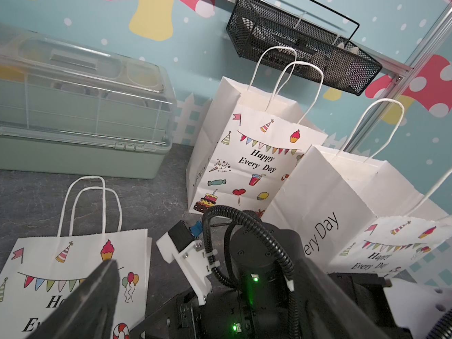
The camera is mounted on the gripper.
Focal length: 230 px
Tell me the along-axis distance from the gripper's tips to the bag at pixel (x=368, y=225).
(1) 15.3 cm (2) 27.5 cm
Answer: (1)
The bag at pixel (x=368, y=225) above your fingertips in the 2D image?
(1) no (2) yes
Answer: (2)
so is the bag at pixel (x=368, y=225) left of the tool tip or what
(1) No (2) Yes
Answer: (1)
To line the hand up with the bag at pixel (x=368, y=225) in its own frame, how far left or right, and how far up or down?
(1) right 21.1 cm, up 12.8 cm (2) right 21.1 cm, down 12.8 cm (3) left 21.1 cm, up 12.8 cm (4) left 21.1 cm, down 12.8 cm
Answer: (2)
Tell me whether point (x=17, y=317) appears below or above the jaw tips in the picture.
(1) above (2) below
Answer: (2)
